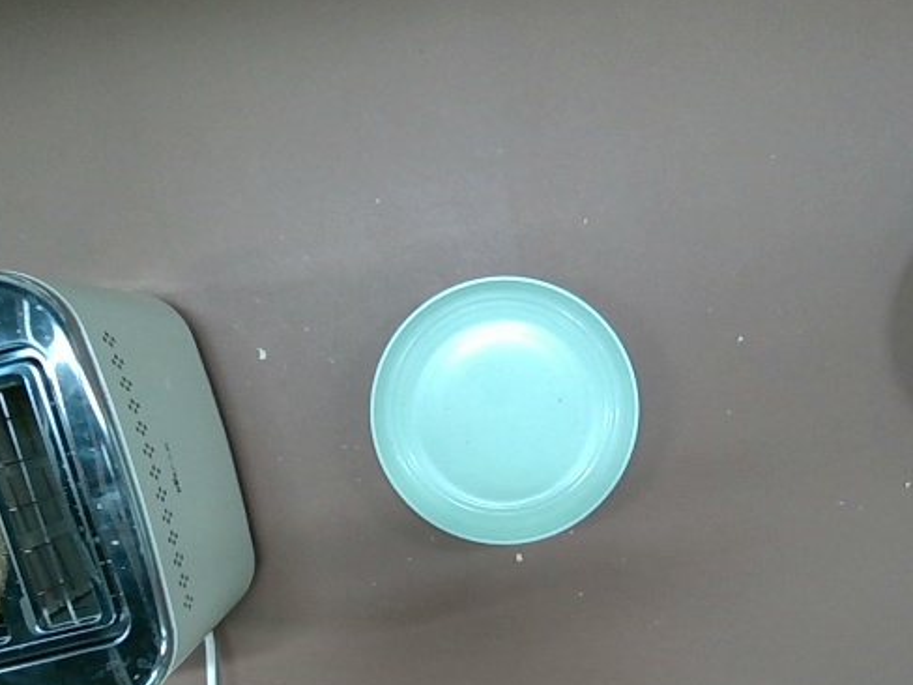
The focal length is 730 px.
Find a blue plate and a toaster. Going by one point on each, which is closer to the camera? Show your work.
Blue plate: pixel (506, 408), depth ≈ 55.2 cm
Toaster: pixel (68, 399), depth ≈ 37.3 cm
Comparison: 37.3 < 55.2
Closer to the camera: toaster
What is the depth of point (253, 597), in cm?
57.7
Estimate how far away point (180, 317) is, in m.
0.526
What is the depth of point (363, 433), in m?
0.560
